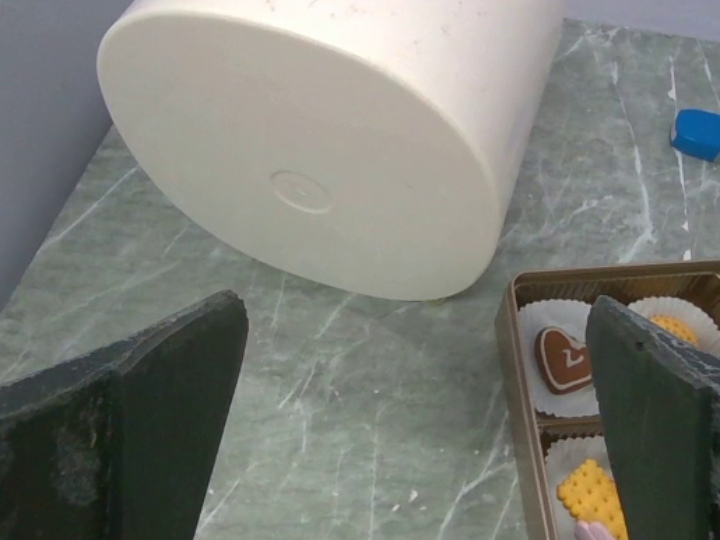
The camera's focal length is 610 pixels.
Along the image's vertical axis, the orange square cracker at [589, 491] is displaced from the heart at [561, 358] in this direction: down.
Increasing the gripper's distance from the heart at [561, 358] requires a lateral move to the left.
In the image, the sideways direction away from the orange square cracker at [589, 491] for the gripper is left.
